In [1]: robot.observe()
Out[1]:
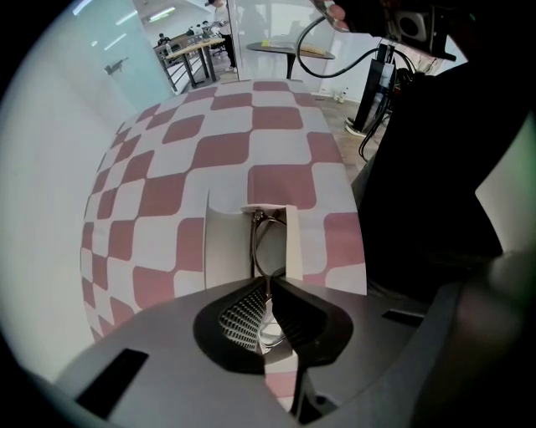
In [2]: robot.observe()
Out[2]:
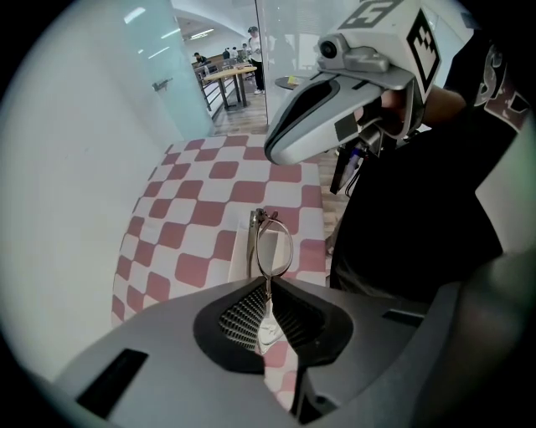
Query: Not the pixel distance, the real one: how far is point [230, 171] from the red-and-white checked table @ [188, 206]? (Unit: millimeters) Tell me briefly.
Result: About 147 mm, straight-line.
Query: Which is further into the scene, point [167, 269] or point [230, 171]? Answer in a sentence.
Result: Point [230, 171] is the more distant one.
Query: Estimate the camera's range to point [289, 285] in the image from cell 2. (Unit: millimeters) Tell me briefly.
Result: About 92 mm from the camera.
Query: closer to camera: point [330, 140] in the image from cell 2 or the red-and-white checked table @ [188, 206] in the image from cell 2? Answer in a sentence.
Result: Point [330, 140] in the image from cell 2 is nearer the lens.
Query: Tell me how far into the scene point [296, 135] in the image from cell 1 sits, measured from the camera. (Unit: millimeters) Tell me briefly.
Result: Estimated at 175 mm.
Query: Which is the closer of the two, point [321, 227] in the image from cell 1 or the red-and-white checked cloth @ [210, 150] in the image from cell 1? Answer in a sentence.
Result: Point [321, 227] in the image from cell 1 is the nearer one.
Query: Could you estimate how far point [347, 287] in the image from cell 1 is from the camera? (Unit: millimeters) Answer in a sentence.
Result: I'd estimate 123 mm.
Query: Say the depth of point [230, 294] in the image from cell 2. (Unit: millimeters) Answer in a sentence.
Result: It's roughly 72 mm from the lens.
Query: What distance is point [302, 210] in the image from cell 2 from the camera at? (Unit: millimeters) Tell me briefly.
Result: 278 mm from the camera.
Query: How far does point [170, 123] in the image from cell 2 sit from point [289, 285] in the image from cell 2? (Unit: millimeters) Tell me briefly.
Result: Straight line: 1495 mm.
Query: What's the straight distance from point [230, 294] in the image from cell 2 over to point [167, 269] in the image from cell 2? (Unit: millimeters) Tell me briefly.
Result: About 279 mm, straight-line.
